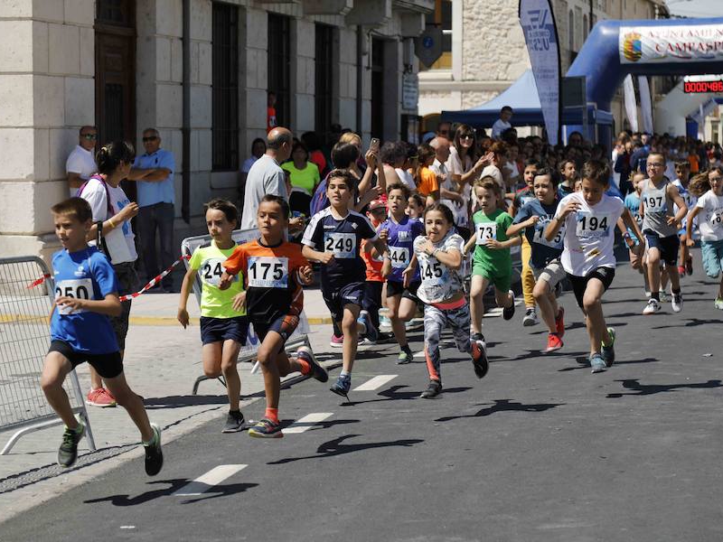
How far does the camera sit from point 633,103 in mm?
44776

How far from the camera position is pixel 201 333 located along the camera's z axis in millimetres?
9075

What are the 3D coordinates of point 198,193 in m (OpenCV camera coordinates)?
(-2.29, -1.08, 20.28)

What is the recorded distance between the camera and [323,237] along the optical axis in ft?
34.1

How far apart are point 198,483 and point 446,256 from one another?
3.33 metres

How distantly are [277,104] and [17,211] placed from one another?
8.17 metres

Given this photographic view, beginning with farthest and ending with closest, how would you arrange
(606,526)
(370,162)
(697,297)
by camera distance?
(697,297), (370,162), (606,526)

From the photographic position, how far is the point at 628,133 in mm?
34816

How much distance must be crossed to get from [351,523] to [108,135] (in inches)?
490

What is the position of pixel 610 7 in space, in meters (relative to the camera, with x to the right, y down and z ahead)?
(11.20, -11.85, 64.95)

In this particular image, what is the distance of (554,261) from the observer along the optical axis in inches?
484

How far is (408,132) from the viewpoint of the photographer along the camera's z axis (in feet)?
102

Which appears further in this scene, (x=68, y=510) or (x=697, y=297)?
(x=697, y=297)

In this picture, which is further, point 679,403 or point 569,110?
point 569,110

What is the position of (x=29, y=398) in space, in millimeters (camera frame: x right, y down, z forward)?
(-1915, 737, 8337)

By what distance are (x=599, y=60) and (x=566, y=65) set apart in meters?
23.5

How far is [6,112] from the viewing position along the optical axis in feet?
52.2

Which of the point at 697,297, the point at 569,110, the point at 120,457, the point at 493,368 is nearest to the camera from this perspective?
the point at 120,457

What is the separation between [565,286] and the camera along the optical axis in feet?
58.3

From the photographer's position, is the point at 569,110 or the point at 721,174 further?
the point at 569,110

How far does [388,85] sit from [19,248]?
15.1 metres

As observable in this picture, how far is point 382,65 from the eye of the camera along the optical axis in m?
30.0

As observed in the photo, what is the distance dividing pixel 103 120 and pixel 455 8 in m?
33.0
